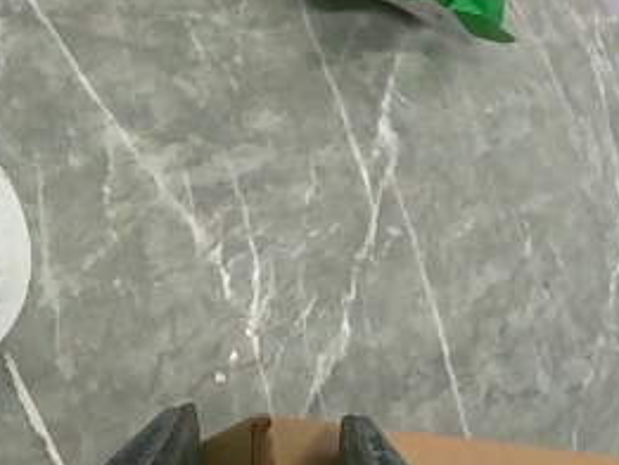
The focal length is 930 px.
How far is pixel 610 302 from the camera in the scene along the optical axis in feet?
1.71

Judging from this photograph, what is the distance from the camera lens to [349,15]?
469 mm

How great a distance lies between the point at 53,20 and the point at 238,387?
0.14 meters

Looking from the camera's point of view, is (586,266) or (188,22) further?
(586,266)

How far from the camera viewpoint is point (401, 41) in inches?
19.38

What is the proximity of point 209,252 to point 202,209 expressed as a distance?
0.02 meters

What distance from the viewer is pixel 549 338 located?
0.46 m

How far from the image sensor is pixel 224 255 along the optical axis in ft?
1.11

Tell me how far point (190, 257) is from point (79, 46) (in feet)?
0.28

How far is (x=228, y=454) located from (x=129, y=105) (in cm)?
21.7

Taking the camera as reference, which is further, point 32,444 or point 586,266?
point 586,266

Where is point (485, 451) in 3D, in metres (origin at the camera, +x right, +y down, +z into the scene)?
(0.034, 0.042, 0.176)

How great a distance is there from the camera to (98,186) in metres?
0.31

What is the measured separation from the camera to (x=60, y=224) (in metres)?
0.30

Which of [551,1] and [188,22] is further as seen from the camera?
[551,1]

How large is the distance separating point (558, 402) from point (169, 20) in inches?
9.82

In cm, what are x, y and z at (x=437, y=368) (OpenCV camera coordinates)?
(5.4, 5.8, 39.1)

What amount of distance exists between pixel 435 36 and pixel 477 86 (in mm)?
37

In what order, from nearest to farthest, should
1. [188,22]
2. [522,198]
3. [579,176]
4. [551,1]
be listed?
[188,22]
[522,198]
[579,176]
[551,1]

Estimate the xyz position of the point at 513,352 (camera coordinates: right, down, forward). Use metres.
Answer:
(0.096, 0.057, 0.435)

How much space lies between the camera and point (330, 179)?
1.315 feet

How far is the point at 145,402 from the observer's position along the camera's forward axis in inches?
11.32

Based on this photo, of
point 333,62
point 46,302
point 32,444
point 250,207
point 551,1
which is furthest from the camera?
point 551,1
